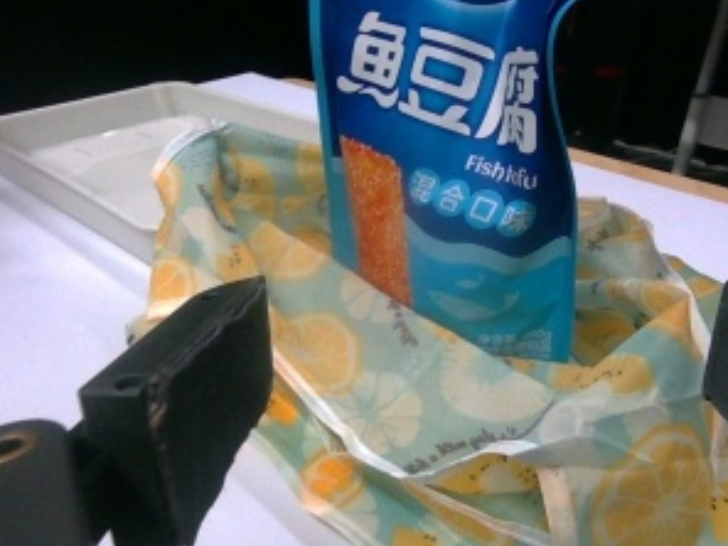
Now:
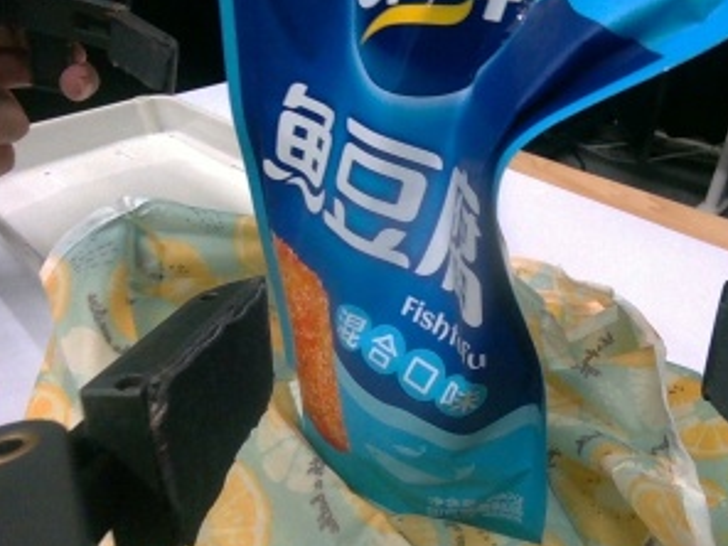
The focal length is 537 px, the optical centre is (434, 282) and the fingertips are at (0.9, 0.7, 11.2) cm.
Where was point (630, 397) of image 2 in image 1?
[628, 261]
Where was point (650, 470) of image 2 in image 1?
[652, 280]
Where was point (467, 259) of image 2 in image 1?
[524, 102]
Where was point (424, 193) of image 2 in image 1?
[481, 77]
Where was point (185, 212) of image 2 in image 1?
[258, 135]
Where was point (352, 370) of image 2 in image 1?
[423, 222]
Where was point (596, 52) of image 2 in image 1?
out of view
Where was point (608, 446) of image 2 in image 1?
[618, 279]
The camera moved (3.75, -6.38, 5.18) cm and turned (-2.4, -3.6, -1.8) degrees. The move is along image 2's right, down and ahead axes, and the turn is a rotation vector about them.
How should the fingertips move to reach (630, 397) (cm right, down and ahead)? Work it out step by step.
Same point in image 1: (628, 261)
Lens distortion: small
Corrected for the turn = (628, 261) rotated by (2.4, 3.6, 1.8) degrees = (669, 244)
Parallax in y = 244 - 397 = -153 px
Pixels from centre = 244 - 282 = -38 px
Depth = (focal length * move down - pixels from centre * move ahead) / parallax = (537 * (-6.38) - (-38) * 5.18) / (-153) = (-3426.06 - (-196.84)) / (-153) = -3229.22 / (-153) = 21.1 cm
Right of the camera = (x - centre x) * depth / focal length = (630 - 434) * 21.1 / 537 = 7.7 cm
Down from the camera = (y - centre y) * depth / focal length = (397 - 282) * 21.1 / 537 = 4.5 cm
From the fingertips = (right, down, depth) - fingertips = (7.7, 4.5, 21.1) - (0.9, 0.7, 11.2) = (6.8, 3.8, 9.9) cm
Between the fingers? no
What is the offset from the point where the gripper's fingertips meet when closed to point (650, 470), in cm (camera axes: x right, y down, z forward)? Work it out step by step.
Same point in image 1: (652, 280)
Lens distortion: small
Corrected for the turn = (652, 280) rotated by (2.4, 3.6, 1.8) degrees = (693, 265)
Parallax in y = 265 - 470 = -205 px
Pixels from centre = 265 - 282 = -17 px
Depth = (focal length * move down - pixels from centre * move ahead) / parallax = (537 * (-6.38) - (-17) * 5.18) / (-205) = (-3426.06 - (-88.06)) / (-205) = -3338 / (-205) = 16.3 cm
Right of the camera = (x - centre x) * depth / focal length = (650 - 434) * 16.3 / 537 = 6.6 cm
Down from the camera = (y - centre y) * depth / focal length = (470 - 282) * 16.3 / 537 = 5.7 cm
From the fingertips = (right, down, depth) - fingertips = (6.6, 5.7, 16.3) - (0.9, 0.7, 11.2) = (5.7, 5.0, 5.1) cm
Between the fingers? no
